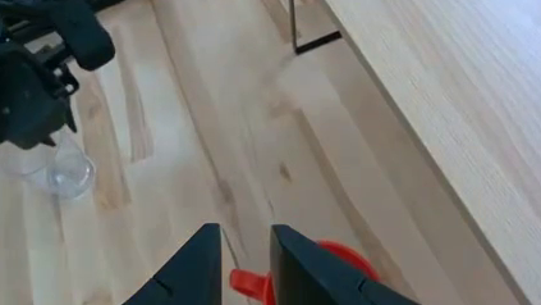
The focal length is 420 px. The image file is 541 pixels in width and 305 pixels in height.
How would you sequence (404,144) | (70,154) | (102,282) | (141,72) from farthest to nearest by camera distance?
(141,72)
(70,154)
(404,144)
(102,282)

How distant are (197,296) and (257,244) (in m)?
0.363

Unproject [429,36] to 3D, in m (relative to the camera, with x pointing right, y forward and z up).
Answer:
(0.117, 0.332, 0.086)

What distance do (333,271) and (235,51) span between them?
493 mm

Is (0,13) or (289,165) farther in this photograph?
(0,13)

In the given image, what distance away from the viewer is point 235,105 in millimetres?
506

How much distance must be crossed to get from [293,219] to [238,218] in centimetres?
5.7

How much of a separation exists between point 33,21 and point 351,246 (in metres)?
0.547

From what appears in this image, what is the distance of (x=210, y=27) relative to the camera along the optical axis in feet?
1.878

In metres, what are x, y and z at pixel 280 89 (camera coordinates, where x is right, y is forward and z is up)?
(0.010, 0.509, 0.075)

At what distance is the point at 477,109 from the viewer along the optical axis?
0.299 metres

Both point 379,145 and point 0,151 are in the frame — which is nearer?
point 379,145

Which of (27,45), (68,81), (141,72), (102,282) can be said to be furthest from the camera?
(27,45)

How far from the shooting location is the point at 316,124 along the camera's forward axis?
1.576 ft

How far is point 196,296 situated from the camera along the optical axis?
0.066 metres

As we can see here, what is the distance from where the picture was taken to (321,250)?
9.1 centimetres

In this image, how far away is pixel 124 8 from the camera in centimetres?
61.4

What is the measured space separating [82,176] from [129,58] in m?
0.183

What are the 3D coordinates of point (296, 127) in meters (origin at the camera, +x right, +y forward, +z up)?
(0.027, 0.483, 0.028)

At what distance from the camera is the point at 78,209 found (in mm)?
461

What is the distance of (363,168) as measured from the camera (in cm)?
44.9

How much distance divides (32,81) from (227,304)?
0.867ft

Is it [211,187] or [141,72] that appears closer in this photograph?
[211,187]
